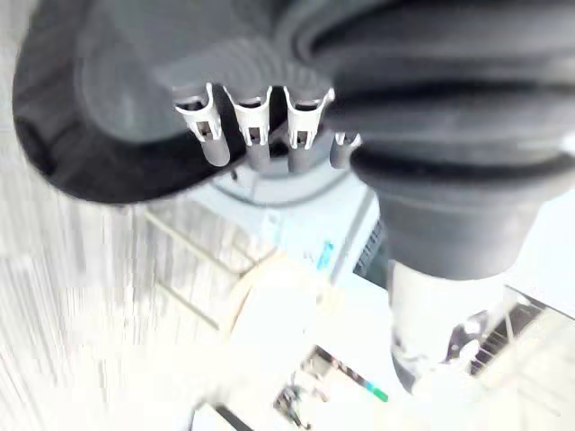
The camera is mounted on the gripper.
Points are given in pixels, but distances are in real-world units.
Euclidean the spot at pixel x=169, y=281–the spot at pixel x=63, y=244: 39.9 cm
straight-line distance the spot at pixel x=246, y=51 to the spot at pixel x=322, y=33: 2.8 cm
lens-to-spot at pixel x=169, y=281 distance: 101.6 cm
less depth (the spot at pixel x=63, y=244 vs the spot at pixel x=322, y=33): The spot at pixel x=322, y=33
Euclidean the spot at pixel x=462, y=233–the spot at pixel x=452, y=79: 5.8 cm
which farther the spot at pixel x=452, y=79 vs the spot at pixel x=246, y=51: The spot at pixel x=246, y=51
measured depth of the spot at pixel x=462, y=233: 10.3 cm
